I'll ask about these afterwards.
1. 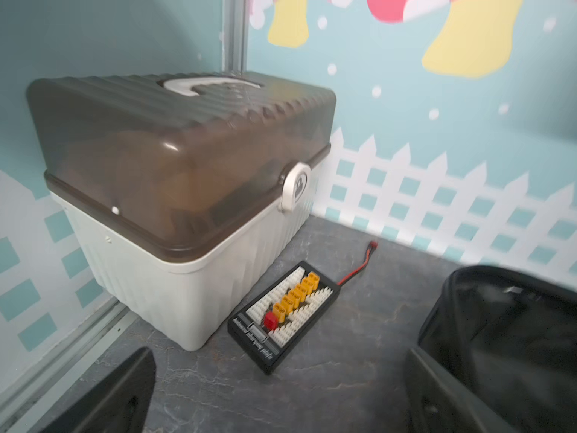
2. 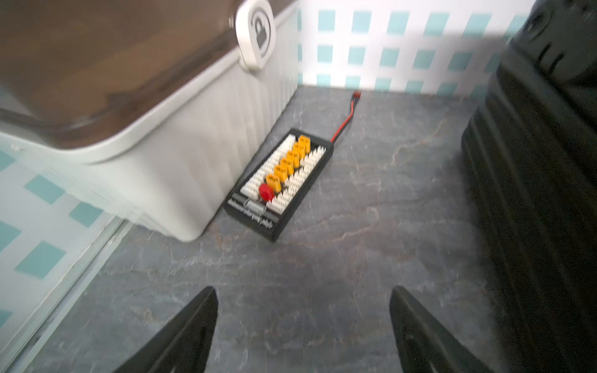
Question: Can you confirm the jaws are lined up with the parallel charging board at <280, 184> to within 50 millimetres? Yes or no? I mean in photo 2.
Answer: yes

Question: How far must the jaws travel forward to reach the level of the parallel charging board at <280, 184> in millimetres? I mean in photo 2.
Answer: Close to 146 millimetres.

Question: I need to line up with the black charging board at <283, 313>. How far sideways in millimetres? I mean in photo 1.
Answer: Probably 10 millimetres right.

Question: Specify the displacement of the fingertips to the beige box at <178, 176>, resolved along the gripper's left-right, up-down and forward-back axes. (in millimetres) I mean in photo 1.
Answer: 61 millimetres left, 40 millimetres up and 91 millimetres forward in the hand's frame.

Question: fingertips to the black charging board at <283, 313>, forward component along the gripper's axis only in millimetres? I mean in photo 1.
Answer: 149 millimetres along the approach axis.

